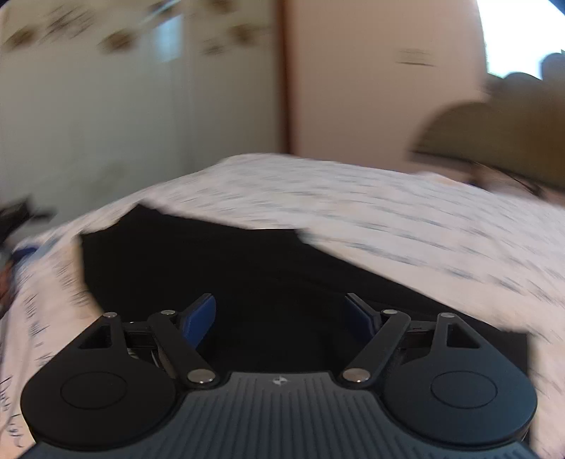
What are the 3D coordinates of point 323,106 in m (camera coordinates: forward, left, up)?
(1.398, -0.247, 0.778)

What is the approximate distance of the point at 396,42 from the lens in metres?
1.011

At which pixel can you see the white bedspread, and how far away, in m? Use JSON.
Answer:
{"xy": [406, 219], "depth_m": 0.379}

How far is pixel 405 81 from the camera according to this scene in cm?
109.1

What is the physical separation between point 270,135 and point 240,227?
1236 millimetres

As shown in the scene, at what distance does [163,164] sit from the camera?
900 mm

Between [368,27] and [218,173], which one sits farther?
[368,27]

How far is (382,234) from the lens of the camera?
0.342 meters

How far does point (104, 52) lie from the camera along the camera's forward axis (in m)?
0.540

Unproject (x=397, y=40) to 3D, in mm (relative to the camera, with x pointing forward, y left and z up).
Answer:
(1002, -611, 1049)

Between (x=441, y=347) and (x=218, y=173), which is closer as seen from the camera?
(x=441, y=347)

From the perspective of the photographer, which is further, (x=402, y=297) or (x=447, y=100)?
(x=447, y=100)

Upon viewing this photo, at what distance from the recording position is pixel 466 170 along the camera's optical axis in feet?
3.569

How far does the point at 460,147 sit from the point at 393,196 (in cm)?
97.7

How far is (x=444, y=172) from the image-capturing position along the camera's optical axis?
1171mm

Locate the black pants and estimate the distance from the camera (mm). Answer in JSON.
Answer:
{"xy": [247, 268], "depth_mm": 261}

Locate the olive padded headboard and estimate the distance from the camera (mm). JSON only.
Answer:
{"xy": [494, 134], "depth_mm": 909}

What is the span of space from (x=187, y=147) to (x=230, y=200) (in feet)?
2.195

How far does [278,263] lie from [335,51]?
4.831 feet

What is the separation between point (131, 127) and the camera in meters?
0.742
